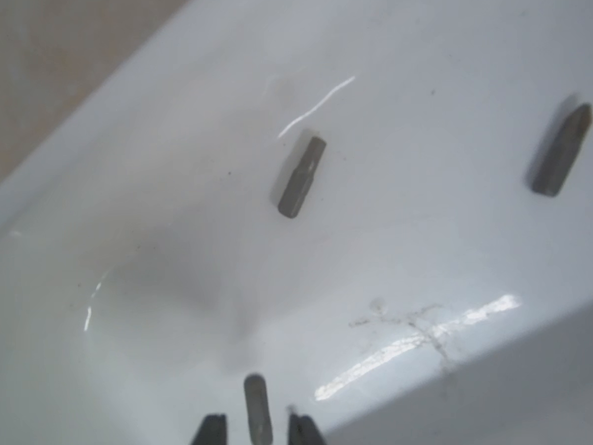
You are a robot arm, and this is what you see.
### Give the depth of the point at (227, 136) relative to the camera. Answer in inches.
approximately 4.0 in

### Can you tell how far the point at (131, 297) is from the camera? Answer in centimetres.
approximately 11.5 cm

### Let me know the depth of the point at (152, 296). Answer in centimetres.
approximately 11.6 cm

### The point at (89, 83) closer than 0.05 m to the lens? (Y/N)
N

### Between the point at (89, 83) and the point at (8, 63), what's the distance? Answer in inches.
approximately 1.2 in

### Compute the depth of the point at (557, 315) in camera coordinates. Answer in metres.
approximately 0.123 m

